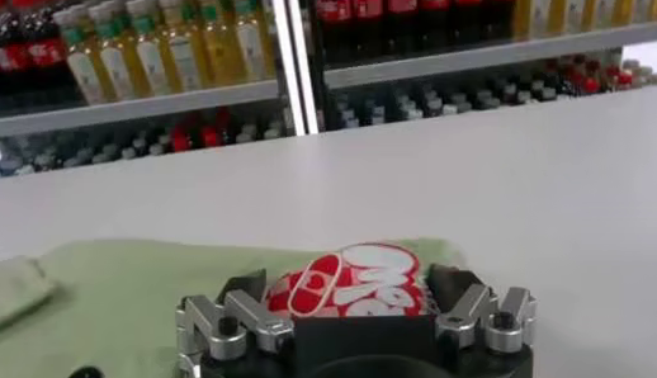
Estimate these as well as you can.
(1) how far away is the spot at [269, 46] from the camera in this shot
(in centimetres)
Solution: 91.3 cm
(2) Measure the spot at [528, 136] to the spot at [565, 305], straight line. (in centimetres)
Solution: 20.1 cm
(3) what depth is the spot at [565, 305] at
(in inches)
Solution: 7.7 in
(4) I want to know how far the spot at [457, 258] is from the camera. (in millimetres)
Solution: 234 mm
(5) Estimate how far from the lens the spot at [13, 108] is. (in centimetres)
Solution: 95.1 cm
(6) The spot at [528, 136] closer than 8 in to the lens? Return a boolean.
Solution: false
